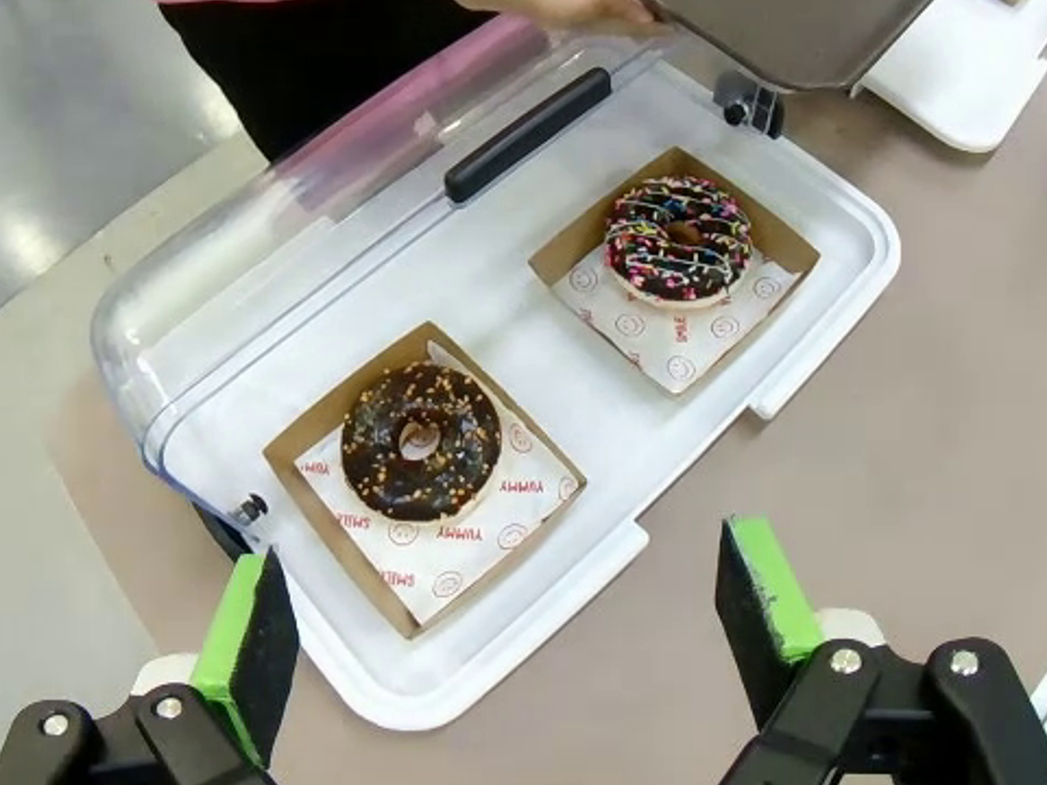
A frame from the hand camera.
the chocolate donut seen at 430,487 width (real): 8.9 centimetres
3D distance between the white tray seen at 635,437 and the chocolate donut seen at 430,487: 12.4 centimetres
